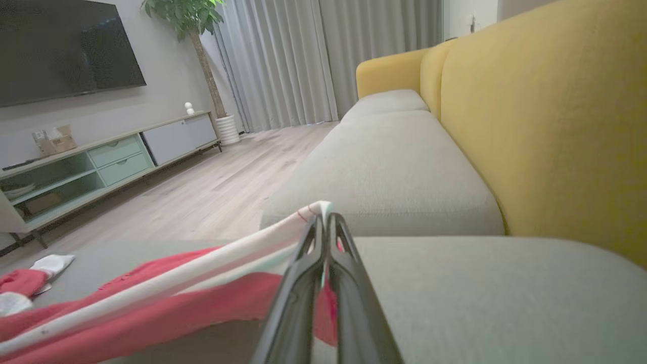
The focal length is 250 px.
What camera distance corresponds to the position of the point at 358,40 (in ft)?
10.076

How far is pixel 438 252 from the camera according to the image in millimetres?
345

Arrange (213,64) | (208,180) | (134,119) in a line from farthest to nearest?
(213,64) > (134,119) > (208,180)

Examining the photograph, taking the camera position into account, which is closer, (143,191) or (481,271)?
(481,271)

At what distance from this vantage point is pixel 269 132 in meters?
3.700

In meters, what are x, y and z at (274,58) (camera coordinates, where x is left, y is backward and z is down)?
(0.678, -3.403, -1.982)

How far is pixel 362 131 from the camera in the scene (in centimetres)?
106.8

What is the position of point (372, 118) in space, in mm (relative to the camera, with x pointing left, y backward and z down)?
(-256, -1307, -443)

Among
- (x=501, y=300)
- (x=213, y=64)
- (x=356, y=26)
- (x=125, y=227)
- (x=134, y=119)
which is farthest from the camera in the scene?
(x=213, y=64)

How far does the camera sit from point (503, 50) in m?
0.534

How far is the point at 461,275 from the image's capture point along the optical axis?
29.7 centimetres

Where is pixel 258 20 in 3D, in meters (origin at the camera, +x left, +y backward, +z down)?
(0.866, -3.245, -2.403)

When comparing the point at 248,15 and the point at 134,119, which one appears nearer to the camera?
the point at 134,119

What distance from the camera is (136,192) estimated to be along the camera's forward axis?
223.4 centimetres

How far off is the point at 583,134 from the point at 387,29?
3.289 m

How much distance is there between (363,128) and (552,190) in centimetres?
81.0

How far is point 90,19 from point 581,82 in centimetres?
310.2

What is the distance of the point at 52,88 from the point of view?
5.595 feet

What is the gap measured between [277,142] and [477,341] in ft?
9.644

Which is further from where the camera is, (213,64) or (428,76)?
(213,64)

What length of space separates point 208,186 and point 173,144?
2.554 feet

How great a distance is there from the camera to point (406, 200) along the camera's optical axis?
53.6 centimetres

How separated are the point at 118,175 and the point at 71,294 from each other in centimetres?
199.7
